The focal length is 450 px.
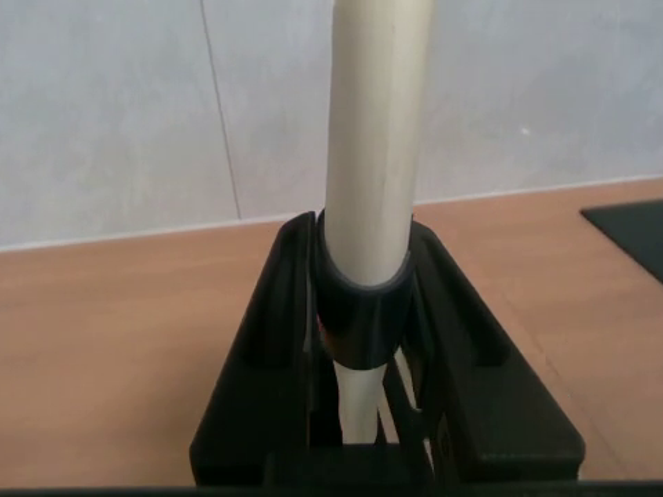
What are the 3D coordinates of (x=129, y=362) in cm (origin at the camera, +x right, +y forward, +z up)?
(-20.2, 44.2, -11.3)

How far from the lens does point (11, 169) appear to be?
0.57m

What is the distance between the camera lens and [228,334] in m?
0.47

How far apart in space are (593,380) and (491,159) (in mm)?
379

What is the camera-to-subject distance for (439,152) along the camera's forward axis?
681 mm

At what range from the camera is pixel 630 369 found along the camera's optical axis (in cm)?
44.5

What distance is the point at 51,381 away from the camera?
0.42 meters

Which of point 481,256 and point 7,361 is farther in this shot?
point 481,256

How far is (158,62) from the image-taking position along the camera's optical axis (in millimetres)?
531

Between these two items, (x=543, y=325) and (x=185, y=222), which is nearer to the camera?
(x=543, y=325)

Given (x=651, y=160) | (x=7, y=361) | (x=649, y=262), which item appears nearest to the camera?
(x=7, y=361)

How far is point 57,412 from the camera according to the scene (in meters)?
0.40

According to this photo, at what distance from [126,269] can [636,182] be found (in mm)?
823

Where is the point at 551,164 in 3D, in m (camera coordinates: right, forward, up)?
(0.355, 0.734, 0.135)

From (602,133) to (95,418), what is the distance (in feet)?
2.58

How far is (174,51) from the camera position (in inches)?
20.78

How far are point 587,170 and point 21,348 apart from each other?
83.8 centimetres

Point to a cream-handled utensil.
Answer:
(380,123)
